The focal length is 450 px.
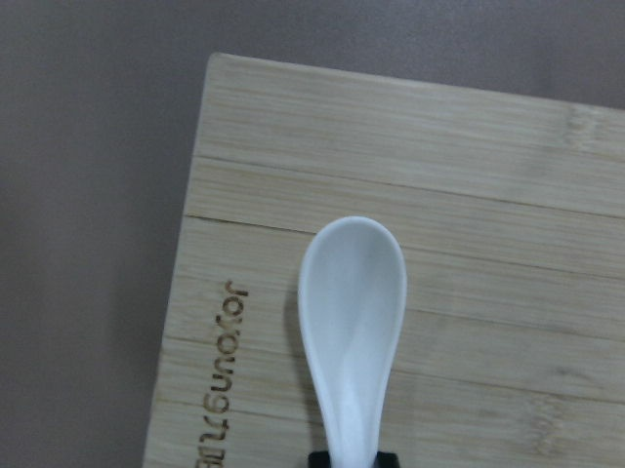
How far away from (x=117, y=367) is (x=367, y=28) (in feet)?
0.553

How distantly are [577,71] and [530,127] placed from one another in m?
0.041

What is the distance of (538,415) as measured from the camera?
0.163 metres

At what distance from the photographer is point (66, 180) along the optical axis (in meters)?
0.181

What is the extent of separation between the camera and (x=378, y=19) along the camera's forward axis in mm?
185

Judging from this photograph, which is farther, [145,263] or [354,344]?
[145,263]

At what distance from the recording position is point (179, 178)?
7.10 inches

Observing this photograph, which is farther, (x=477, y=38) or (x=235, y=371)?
(x=477, y=38)

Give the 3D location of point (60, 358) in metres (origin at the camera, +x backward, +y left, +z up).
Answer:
(-0.177, 0.099, -0.049)

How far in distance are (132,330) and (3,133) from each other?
0.314 feet

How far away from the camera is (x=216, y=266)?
0.165 m

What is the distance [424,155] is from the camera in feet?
0.553

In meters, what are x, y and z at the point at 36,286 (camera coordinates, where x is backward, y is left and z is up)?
(-0.178, 0.110, -0.021)

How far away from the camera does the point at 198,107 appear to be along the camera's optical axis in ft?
0.598

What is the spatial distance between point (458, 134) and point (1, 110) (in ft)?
0.596

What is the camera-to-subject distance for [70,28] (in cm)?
18.4

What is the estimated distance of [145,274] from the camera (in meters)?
0.178

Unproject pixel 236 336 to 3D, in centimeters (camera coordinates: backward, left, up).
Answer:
(-16.4, 2.8, -3.8)

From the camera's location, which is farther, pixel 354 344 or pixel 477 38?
pixel 477 38

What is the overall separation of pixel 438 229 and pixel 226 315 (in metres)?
0.084

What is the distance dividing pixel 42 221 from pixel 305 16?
0.135m
